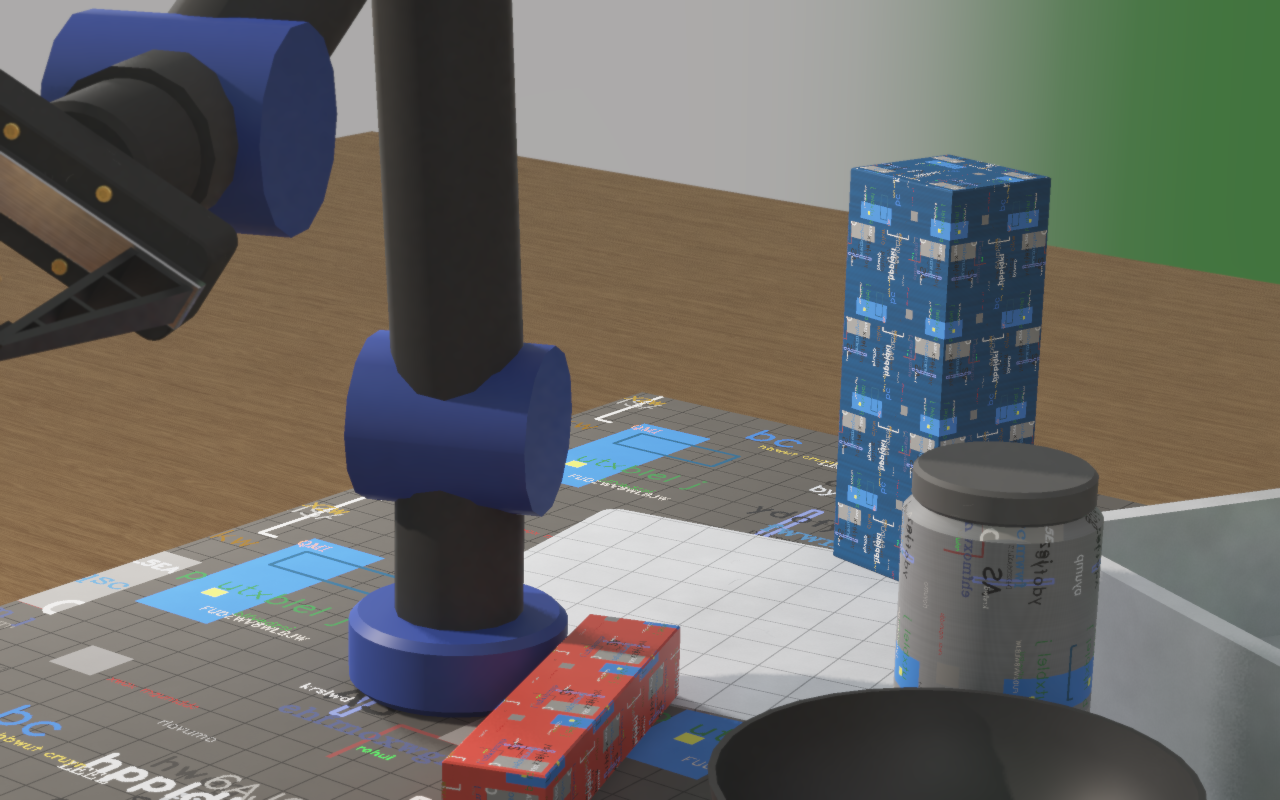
Depth reading at the box @ (933,331)? Use meters.
=> about 1.41 metres
Could you figure out which of the jar @ (1000,572) and the spot at pixel (859,439) is farther away?
=> the spot at pixel (859,439)
Determine whether the spot at pixel (526,466) is positioned farther from the camera than the spot at pixel (1044,186).
=> no
